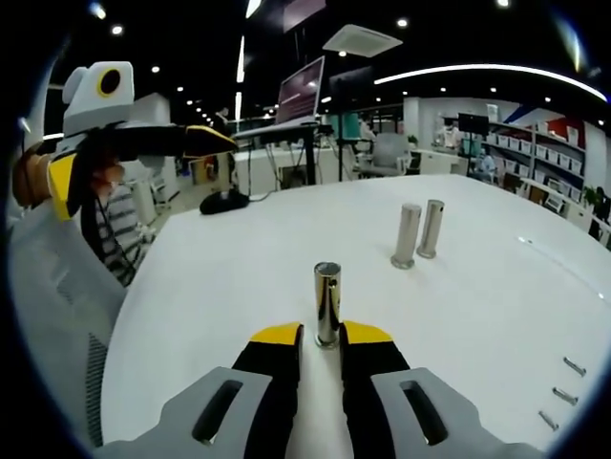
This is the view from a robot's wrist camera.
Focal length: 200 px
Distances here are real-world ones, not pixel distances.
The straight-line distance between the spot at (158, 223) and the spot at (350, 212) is 322.7 centimetres.
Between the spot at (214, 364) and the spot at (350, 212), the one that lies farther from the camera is the spot at (350, 212).
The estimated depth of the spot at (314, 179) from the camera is 82.9 centimetres.
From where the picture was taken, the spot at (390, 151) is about 248.5 centimetres away.
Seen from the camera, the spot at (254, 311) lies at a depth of 15.1 centimetres.
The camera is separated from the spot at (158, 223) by 242.1 centimetres.
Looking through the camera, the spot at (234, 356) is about 11.1 centimetres away.
